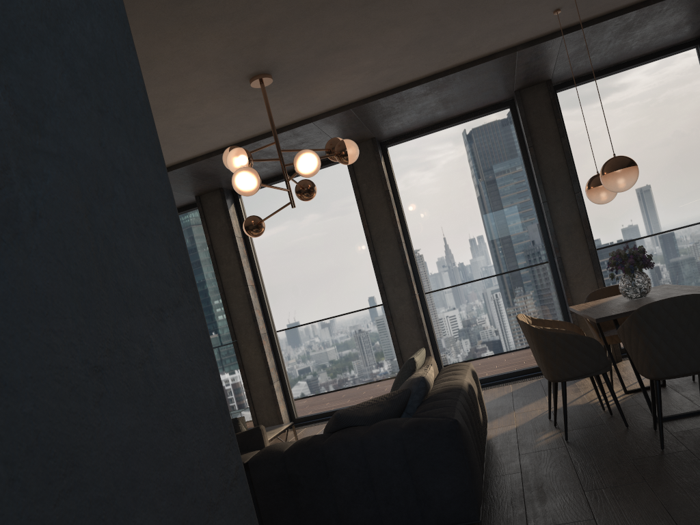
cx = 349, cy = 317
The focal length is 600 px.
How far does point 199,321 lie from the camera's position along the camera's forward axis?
0.75 m

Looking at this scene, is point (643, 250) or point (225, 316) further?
point (225, 316)

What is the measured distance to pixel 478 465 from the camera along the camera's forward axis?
300 cm

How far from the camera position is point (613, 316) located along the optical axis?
3726mm

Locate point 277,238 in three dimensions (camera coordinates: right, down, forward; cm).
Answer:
(-89, -97, 737)

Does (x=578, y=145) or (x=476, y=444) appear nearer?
(x=476, y=444)

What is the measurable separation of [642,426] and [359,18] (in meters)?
3.25

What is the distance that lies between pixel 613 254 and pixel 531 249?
231 centimetres

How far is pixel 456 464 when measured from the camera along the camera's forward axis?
9.38 ft

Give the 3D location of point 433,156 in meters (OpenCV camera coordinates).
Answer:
(0.95, -1.84, 6.86)

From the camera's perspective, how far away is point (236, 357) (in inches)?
287

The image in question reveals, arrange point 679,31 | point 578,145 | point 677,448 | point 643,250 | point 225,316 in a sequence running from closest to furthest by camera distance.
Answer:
point 677,448 < point 643,250 < point 679,31 < point 578,145 < point 225,316

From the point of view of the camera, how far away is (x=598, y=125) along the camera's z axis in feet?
21.1

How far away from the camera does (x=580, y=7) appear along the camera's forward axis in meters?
4.74

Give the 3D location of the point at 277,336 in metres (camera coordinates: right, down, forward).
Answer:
(-0.90, 0.23, 7.46)

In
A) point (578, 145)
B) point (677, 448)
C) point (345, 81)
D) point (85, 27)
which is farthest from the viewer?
point (578, 145)

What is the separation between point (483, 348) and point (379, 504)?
13.7ft

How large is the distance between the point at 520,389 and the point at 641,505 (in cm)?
342

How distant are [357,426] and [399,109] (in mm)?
3848

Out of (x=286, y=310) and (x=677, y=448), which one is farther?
(x=286, y=310)

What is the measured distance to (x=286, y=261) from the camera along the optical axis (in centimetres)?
736

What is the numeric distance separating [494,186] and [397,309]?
1.74 metres

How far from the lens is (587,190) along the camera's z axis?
4.68 m
